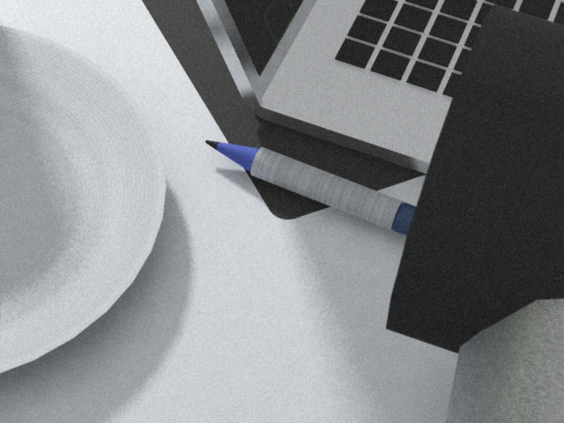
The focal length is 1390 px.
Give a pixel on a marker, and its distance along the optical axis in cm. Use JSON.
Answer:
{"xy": [321, 186], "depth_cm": 64.5}

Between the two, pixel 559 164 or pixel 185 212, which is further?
pixel 185 212

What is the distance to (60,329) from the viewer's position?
0.580 meters

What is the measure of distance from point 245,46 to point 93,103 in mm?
77

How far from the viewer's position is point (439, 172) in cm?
29.6

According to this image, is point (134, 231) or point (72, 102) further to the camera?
point (72, 102)

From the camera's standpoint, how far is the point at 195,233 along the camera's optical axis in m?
0.638

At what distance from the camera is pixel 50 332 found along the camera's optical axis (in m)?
0.578

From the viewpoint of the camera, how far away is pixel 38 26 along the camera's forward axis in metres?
0.716

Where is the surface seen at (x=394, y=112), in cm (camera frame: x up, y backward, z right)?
(4.8, -67.9, 5.5)

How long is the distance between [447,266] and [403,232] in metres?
0.339

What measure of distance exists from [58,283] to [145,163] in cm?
7.4

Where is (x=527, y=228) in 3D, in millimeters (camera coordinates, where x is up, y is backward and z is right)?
(-4, -294, 52)

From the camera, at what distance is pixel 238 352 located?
59.9 cm

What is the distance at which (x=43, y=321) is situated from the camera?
58.5cm

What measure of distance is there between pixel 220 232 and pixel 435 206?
34.8 cm

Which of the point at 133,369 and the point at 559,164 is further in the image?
the point at 133,369

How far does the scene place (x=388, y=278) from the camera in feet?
2.066
